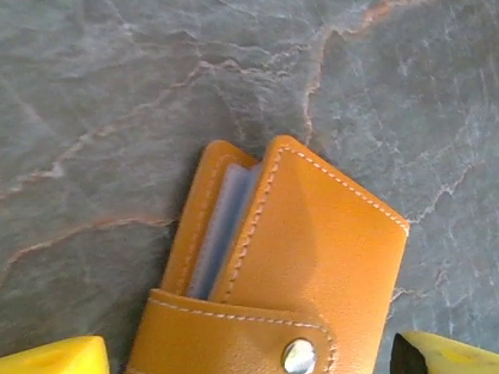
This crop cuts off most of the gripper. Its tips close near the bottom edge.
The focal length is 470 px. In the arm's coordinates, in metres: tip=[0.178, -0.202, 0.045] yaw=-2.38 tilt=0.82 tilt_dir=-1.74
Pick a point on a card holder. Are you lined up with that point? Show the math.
Card holder: at (277, 313)
Spot straight below the gripper: (197, 336)
Gap right in the image ≈ 0.021 m
Gap up in the image ≈ 0.002 m
Image right, in the arm's axes = (cos(yaw), sin(yaw)) = (cos(-2.38), sin(-2.38)) = (-0.724, -0.690)
Image up, in the arm's axes = (-sin(yaw), cos(yaw)) = (0.690, -0.724)
Move = gap right × image right + gap up × image up = 0.021 × (-0.724, -0.690) + 0.002 × (0.690, -0.724) = (-0.014, -0.016) m
Goal = tip + move = (0.178, -0.202) + (-0.014, -0.016) = (0.164, -0.218) m
Distance to move = √((-0.014)² + (-0.016)²) = 0.021 m
Lined up (within 0.02 m)? 0.021 ≥ 0.02, so no
